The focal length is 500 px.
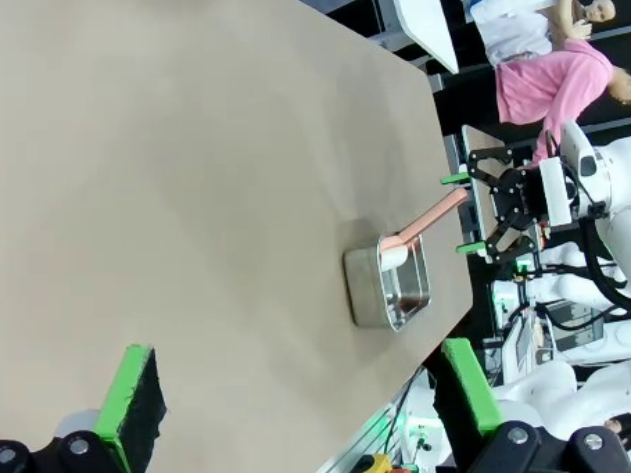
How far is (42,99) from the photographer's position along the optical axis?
1.010ft

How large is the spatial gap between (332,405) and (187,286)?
260 millimetres

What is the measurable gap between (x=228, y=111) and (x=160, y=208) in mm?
145

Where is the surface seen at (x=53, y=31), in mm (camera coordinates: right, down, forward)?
(-195, -153, 319)

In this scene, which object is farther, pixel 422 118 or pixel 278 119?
pixel 422 118

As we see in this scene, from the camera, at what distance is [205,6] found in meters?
0.483

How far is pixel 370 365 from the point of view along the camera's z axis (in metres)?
0.677

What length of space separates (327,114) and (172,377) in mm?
436

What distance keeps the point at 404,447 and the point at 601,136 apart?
3768mm

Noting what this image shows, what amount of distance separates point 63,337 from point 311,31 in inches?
21.75

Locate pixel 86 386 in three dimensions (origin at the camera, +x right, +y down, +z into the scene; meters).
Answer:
(-0.155, 0.104, 0.310)

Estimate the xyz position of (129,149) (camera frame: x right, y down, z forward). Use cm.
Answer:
(-14.7, -6.9, 37.6)

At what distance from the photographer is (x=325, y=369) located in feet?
1.889

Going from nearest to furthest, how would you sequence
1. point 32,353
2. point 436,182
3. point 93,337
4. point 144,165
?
point 32,353
point 93,337
point 144,165
point 436,182

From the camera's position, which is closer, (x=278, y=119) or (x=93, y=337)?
(x=93, y=337)

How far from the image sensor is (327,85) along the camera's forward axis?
70.0 centimetres

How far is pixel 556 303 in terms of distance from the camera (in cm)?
199.4

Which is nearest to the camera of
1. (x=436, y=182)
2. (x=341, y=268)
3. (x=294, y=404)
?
(x=294, y=404)

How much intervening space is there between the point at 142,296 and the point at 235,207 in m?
0.146

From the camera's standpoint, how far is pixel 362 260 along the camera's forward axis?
63.0 centimetres

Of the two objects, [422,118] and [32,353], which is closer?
[32,353]

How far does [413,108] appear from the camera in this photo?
3.438 feet

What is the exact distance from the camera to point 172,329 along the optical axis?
0.388m
